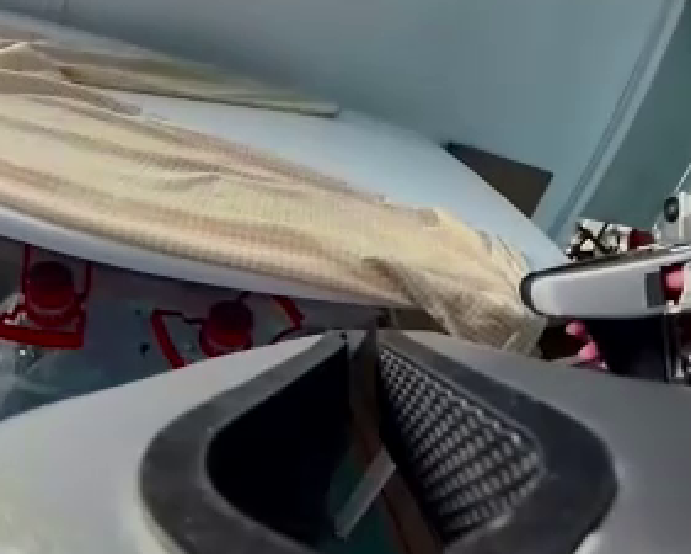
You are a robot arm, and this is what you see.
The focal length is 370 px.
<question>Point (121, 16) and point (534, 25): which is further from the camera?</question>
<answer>point (534, 25)</answer>
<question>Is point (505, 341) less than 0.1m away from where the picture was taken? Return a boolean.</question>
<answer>False</answer>
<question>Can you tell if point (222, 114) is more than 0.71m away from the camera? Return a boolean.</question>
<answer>False</answer>
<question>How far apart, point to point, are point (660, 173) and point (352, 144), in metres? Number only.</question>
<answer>2.70</answer>
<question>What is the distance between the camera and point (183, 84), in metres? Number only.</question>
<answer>0.48</answer>
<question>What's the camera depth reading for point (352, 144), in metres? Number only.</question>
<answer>0.56</answer>
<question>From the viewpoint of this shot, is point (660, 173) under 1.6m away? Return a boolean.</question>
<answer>False</answer>
